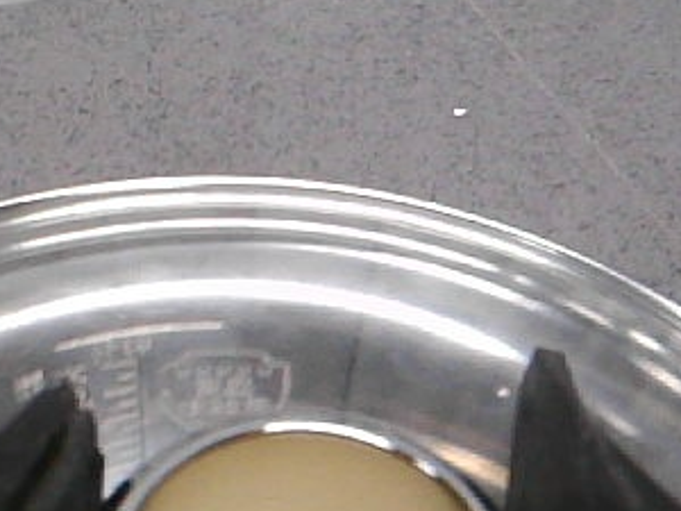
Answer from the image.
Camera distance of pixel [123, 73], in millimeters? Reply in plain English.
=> The camera is 466 millimetres from pixel [123, 73].
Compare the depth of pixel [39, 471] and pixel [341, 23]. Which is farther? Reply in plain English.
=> Pixel [341, 23] is further away.
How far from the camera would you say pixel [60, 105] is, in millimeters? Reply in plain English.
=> About 446 millimetres from the camera.
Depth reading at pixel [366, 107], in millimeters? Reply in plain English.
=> Estimated at 469 millimetres.
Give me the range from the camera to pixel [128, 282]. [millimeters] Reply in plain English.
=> Roughly 207 millimetres from the viewpoint.
